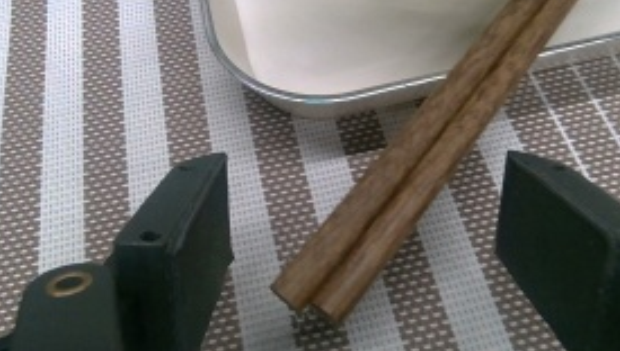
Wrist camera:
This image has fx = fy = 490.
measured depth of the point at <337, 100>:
113 millimeters
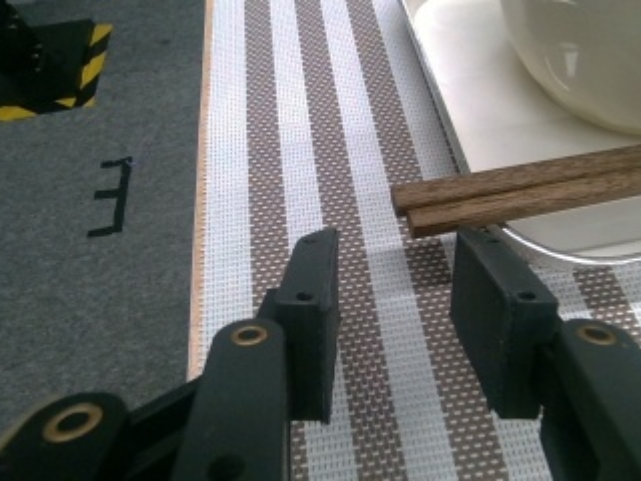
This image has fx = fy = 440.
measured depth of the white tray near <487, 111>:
148 millimeters
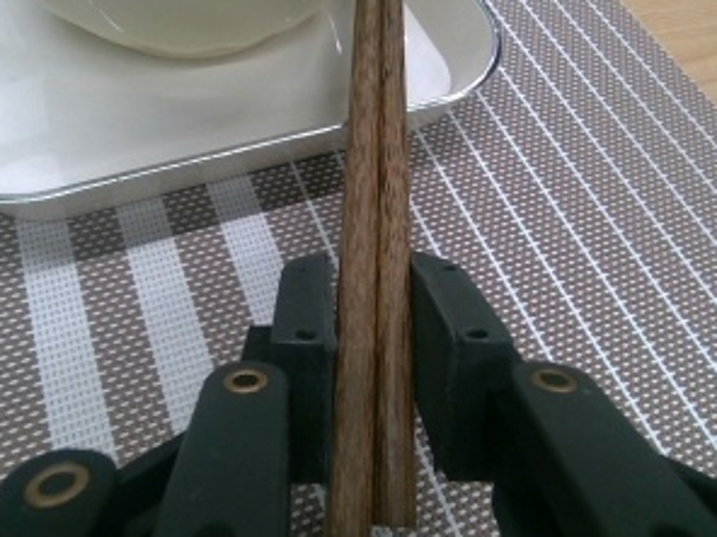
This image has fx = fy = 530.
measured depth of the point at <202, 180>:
126 millimeters
